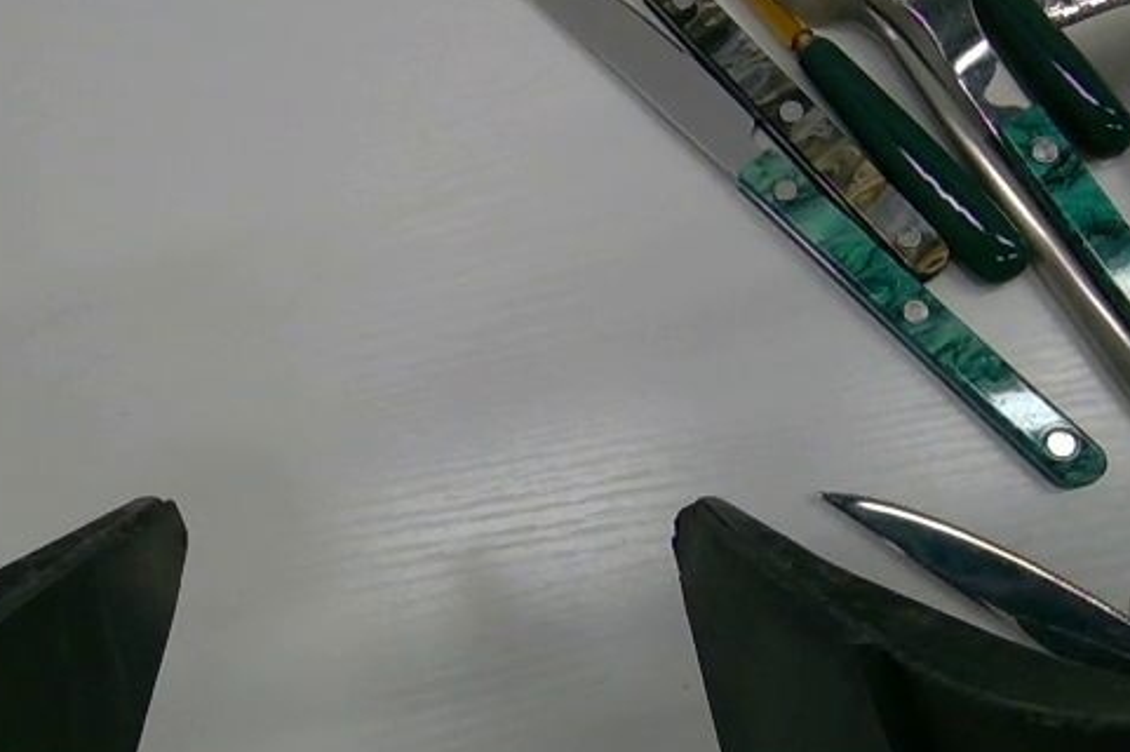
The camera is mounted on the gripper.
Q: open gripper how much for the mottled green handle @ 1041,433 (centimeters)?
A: About 1.4cm.
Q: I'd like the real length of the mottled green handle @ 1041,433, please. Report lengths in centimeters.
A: About 11.4cm.
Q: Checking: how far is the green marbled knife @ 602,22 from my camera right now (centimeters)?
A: About 26.7cm.
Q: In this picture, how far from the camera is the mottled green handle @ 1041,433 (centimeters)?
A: About 22.1cm.
